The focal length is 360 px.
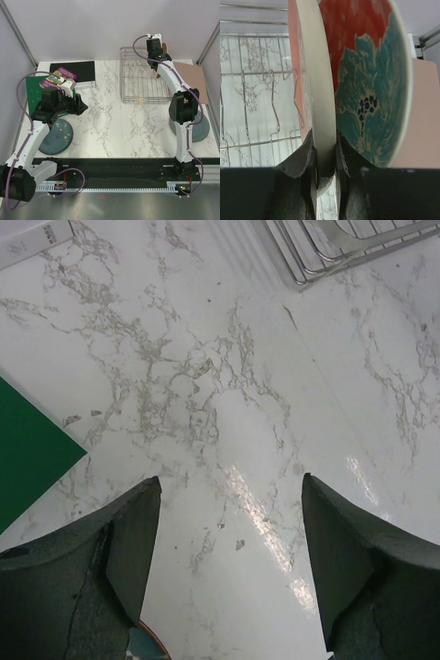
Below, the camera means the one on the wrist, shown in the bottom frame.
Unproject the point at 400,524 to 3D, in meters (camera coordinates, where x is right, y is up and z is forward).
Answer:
(0.192, -0.091, 0.374)

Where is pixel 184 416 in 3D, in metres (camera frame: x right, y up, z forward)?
(-0.032, 0.021, 0.332)

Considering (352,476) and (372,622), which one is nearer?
(372,622)

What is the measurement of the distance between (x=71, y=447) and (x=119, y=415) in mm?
53

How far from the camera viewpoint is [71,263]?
12.86 inches

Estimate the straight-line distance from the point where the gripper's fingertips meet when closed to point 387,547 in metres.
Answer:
0.08

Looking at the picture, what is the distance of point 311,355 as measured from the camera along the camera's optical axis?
376mm

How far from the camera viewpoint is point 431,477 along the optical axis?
39.3 centimetres

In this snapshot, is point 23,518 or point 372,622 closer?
point 372,622

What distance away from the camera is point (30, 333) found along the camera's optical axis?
1.013 feet

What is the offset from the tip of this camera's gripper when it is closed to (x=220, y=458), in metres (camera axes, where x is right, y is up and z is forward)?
(-0.003, 0.002, 0.185)

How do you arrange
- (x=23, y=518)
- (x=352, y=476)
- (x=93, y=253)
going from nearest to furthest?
(x=23, y=518) → (x=93, y=253) → (x=352, y=476)

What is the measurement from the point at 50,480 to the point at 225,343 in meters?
0.20

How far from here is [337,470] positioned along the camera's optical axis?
0.36m

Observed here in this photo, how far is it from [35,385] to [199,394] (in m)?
0.14

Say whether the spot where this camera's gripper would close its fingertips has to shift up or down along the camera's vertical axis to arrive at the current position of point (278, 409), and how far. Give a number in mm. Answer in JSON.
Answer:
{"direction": "up", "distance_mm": 50}

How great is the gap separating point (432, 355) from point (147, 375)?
33.5 cm

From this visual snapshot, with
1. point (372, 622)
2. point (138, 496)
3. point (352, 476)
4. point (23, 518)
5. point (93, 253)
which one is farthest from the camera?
point (352, 476)

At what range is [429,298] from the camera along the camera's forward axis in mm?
431

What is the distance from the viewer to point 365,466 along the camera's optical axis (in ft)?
1.23

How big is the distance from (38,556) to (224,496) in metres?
0.26

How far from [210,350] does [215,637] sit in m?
0.26

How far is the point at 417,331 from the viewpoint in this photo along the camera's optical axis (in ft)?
1.37

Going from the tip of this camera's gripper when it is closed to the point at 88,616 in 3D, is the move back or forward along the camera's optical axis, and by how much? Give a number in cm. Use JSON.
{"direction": "back", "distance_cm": 7.1}

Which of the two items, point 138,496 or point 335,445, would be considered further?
point 335,445

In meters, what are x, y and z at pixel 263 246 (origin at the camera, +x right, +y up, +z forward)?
(0.047, 0.207, 0.381)

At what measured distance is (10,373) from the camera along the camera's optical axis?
300mm
